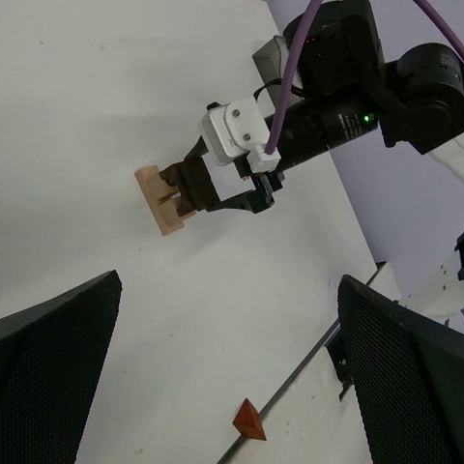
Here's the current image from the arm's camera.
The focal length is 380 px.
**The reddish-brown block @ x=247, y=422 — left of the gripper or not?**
no

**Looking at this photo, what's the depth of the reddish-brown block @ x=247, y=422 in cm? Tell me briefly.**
The reddish-brown block @ x=247, y=422 has a depth from the camera of 50.0 cm.

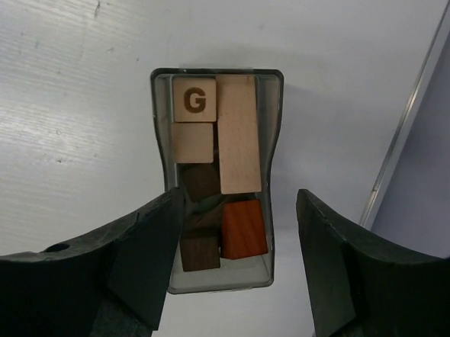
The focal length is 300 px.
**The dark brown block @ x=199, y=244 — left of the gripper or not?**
yes

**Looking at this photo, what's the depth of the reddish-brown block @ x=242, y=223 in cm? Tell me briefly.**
The reddish-brown block @ x=242, y=223 has a depth from the camera of 22.5 cm.

